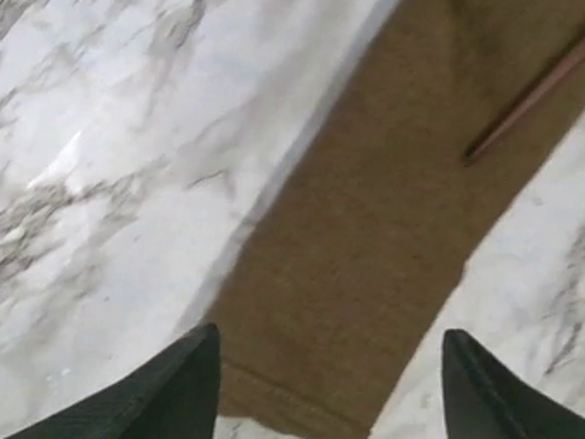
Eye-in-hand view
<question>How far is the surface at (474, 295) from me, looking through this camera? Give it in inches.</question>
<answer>12.0 in.</answer>
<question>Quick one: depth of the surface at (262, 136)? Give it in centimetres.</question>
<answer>27.8 cm.</answer>
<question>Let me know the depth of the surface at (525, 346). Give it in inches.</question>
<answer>12.4 in.</answer>
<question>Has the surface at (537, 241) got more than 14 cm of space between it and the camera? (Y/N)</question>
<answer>Y.</answer>
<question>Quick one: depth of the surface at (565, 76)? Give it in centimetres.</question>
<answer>25.0 cm.</answer>
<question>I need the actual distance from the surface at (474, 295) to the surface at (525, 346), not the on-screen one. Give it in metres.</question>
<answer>0.040 m.</answer>
